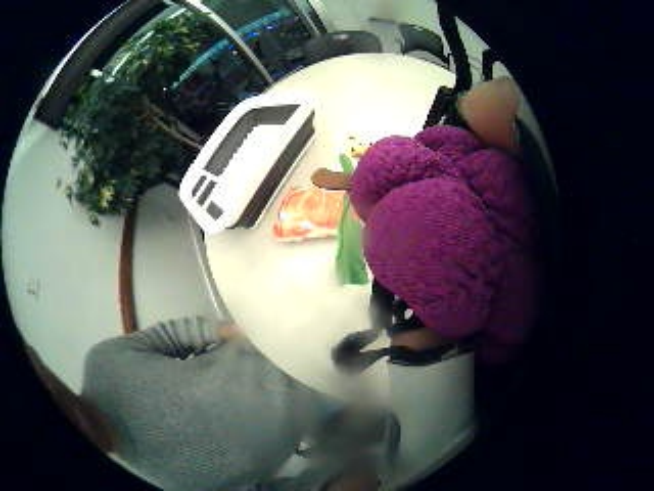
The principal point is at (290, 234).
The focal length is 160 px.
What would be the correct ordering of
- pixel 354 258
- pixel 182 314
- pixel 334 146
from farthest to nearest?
pixel 182 314, pixel 334 146, pixel 354 258

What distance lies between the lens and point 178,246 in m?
1.315

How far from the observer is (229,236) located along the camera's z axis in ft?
1.359

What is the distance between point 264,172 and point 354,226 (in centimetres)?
18.0

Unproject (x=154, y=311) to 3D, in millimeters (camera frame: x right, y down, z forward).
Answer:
(-862, 491, 736)

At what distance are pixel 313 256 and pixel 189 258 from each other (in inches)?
55.78

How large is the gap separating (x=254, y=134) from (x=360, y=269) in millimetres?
507

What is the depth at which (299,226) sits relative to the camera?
265 mm

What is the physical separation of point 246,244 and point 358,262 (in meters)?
0.262

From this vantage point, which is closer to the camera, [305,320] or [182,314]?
[305,320]

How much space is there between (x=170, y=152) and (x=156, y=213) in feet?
3.277

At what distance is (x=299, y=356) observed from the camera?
10.48 inches

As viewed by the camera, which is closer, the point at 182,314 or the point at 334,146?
the point at 334,146

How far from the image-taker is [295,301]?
299 mm

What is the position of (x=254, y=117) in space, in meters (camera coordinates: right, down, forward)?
(-0.120, -0.394, 0.448)

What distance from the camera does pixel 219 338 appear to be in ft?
1.309

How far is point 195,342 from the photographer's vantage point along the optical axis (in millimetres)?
362

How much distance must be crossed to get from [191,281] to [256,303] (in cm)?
112.9

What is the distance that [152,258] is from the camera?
0.986 m

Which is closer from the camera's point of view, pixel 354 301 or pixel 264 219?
pixel 354 301

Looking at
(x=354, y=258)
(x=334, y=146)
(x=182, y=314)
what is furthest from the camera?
(x=182, y=314)

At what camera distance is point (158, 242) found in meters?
1.142

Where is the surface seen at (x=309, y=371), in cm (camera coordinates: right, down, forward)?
(3.8, 27.1, 24.9)
